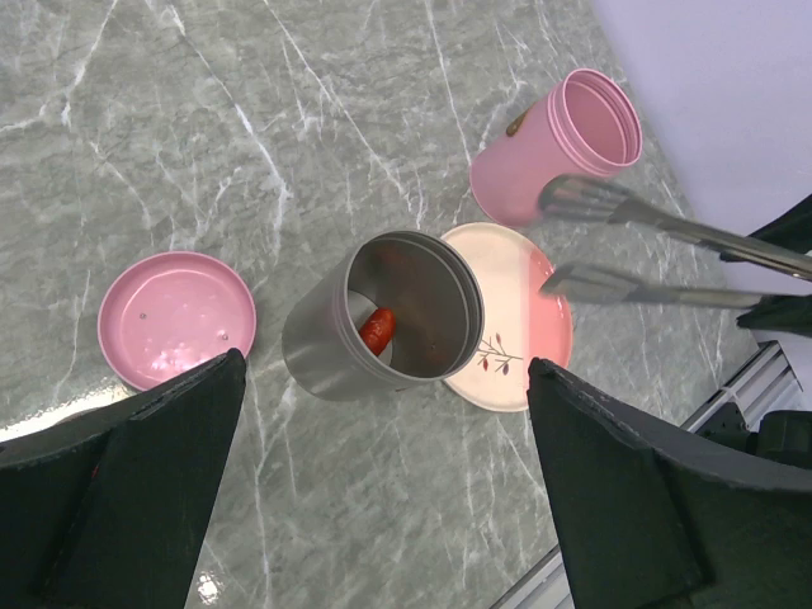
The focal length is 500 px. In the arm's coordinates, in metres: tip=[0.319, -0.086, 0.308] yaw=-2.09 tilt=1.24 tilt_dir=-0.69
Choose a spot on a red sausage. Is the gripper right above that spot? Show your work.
Red sausage: pixel (376, 333)
Spot straight below the gripper: (235, 431)
Error right in the image ≈ 0.105 m
Error up in the image ≈ 0.086 m
Image right, in the arm's axes = (cos(yaw), sin(yaw)) = (cos(-2.09), sin(-2.09)) = (-0.496, -0.868)
Image up, in the arm's axes = (-sin(yaw), cos(yaw)) = (0.868, -0.496)
Move = error right × image right + error up × image up = 0.105 × (-0.496, -0.868) + 0.086 × (0.868, -0.496) = (0.023, -0.134) m
New position = tip + move = (0.319, -0.086) + (0.023, -0.134) = (0.342, -0.220) m
Length of the move = √(0.023² + (-0.134)²) = 0.136 m
Lined up (within 0.02 m)? 0.136 ≥ 0.02, so no
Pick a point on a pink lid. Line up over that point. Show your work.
Pink lid: pixel (179, 307)
Spot straight below the gripper: (235, 431)
Error right in the image ≈ -0.055 m
Error up in the image ≈ 0.093 m
Image right, in the arm's axes = (cos(yaw), sin(yaw)) = (cos(-2.09), sin(-2.09)) = (-0.496, -0.868)
Image up, in the arm's axes = (-sin(yaw), cos(yaw)) = (0.868, -0.496)
Move = error right × image right + error up × image up = -0.055 × (-0.496, -0.868) + 0.093 × (0.868, -0.496) = (0.108, 0.002) m
New position = tip + move = (0.319, -0.086) + (0.108, 0.002) = (0.427, -0.084) m
Length of the move = √(0.108² + 0.002²) = 0.108 m
Lined up before moving (within 0.02 m)? 0.108 ≥ 0.02, so no
